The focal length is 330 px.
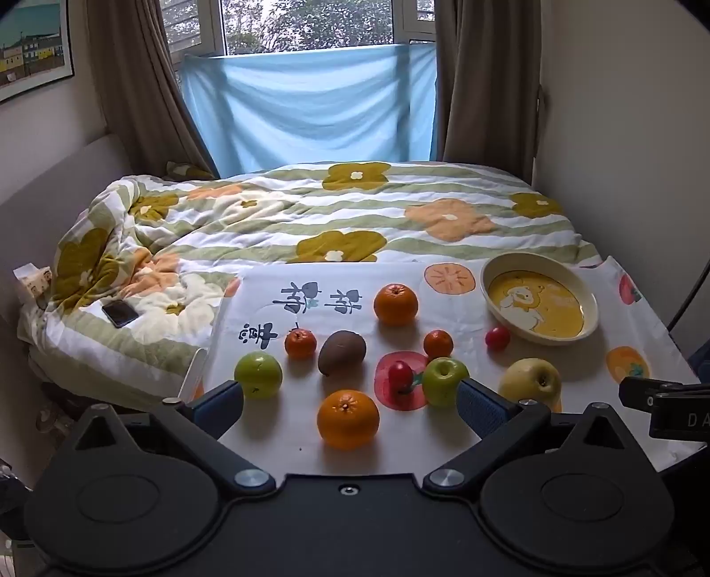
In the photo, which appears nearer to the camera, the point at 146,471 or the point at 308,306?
the point at 146,471

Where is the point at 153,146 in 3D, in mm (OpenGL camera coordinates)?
(-1077, 888, -1426)

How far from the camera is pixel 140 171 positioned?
1.451 m

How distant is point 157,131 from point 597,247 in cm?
215.9

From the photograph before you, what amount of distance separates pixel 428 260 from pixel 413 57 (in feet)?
3.935

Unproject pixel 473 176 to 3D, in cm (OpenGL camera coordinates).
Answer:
(52.1, 55.4, -124.4)

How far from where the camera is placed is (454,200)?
1.106 meters

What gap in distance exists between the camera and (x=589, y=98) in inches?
32.37

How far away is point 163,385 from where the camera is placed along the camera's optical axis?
2.140 feet

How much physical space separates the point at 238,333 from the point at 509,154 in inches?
63.35

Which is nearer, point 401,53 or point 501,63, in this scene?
point 501,63

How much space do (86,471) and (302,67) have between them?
176.5 cm

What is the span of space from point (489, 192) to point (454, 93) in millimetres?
557

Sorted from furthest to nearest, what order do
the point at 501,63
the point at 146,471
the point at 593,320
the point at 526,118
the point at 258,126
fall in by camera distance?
1. the point at 258,126
2. the point at 526,118
3. the point at 501,63
4. the point at 593,320
5. the point at 146,471

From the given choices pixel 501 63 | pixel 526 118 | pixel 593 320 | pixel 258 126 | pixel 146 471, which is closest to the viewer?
pixel 146 471

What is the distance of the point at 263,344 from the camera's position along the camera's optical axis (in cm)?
42.9

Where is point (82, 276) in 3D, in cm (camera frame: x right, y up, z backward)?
(-84.1, 10.0, -78.9)

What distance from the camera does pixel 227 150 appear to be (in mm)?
1575

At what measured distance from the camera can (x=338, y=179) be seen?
1278 mm

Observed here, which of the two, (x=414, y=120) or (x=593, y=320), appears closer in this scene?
(x=593, y=320)

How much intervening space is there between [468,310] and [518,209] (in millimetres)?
835

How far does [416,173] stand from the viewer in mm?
1264

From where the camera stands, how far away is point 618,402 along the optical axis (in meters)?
0.314
